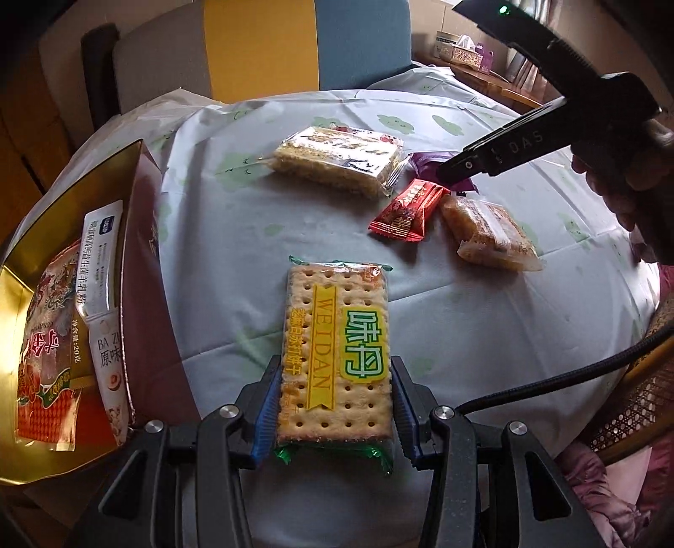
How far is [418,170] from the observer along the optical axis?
0.639 feet

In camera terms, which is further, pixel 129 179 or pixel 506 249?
pixel 129 179

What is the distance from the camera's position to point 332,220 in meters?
0.176

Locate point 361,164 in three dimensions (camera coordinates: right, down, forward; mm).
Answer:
(20, -99, 180)

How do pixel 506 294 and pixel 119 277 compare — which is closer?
pixel 119 277

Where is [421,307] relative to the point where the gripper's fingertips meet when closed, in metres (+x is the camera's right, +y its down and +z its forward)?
(0.050, -0.027, 0.013)

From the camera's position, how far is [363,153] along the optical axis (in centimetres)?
19.3

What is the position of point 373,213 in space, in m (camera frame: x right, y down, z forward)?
(0.028, -0.059, 0.181)

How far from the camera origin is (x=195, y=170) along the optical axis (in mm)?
212

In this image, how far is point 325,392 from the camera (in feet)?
0.323

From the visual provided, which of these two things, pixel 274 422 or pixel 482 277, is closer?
pixel 274 422

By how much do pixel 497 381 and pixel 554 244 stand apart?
0.174 m

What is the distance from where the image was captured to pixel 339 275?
129mm

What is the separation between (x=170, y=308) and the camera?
0.453 feet

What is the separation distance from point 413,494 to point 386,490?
14mm

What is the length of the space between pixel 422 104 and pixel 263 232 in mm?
393

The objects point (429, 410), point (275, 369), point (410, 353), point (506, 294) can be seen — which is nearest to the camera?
point (429, 410)

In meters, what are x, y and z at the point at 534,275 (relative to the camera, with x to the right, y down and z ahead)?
(0.160, -0.015, 0.163)

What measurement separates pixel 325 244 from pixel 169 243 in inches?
4.79

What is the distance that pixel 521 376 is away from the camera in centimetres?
12.2

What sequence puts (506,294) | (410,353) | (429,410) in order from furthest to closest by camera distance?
(506,294), (410,353), (429,410)

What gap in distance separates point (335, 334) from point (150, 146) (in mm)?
376

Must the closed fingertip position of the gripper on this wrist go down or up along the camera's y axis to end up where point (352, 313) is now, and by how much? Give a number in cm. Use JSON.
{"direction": "up", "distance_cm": 2.6}

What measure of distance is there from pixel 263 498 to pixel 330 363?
0.075 m

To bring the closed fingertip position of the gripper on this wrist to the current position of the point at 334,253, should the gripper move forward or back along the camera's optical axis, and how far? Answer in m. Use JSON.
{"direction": "forward", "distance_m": 0.030}

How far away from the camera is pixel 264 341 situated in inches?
5.07

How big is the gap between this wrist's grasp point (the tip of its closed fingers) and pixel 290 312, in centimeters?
3.6
